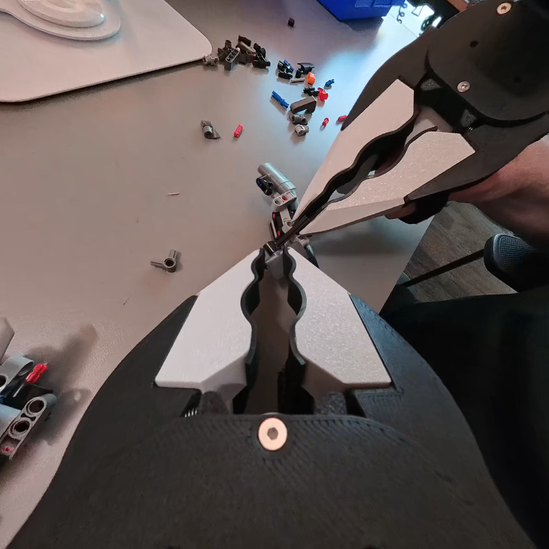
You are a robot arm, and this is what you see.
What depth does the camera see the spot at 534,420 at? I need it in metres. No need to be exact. ~0.13 meters.
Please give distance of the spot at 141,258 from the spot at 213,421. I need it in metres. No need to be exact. ~0.13 meters.
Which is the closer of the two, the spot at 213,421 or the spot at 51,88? The spot at 213,421.
